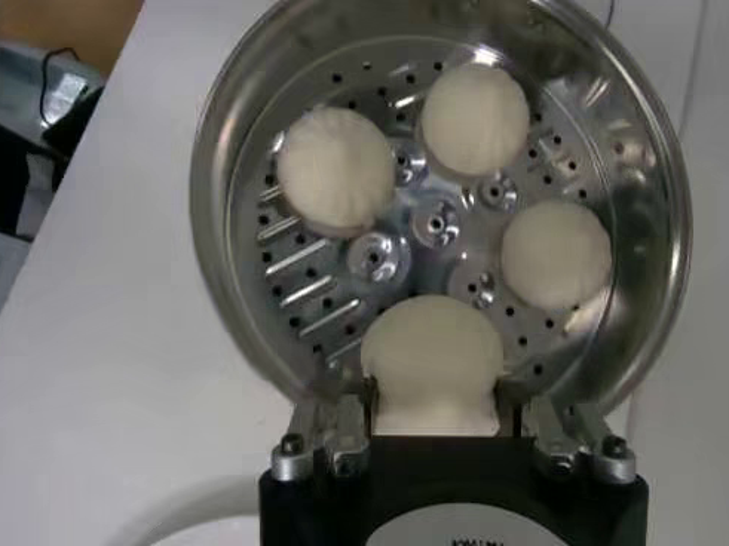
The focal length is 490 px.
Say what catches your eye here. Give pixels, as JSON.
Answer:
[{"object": "held baozi", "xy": [435, 359]}]

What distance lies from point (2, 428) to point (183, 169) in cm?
26.7

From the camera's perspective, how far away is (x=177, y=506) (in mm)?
436

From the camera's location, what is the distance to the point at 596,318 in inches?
13.25

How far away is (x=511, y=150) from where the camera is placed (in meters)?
0.330

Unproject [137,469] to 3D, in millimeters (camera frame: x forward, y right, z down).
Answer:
(439, -195, 170)

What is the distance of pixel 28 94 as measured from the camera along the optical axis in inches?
42.18

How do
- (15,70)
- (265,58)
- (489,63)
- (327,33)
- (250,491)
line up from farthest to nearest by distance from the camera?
(15,70) > (250,491) > (489,63) > (327,33) > (265,58)

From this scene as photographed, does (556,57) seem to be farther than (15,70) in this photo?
No

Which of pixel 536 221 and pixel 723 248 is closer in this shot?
pixel 536 221

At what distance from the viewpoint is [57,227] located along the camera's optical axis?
468 mm

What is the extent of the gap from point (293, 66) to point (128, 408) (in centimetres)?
32.3

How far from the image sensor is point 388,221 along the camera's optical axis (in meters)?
0.340

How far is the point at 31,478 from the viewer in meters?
0.431

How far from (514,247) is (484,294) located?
4.2cm

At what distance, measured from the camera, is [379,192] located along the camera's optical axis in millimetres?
314

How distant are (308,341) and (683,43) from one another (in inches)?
23.37

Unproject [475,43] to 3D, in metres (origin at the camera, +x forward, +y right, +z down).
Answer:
(0.359, 0.084, -0.173)
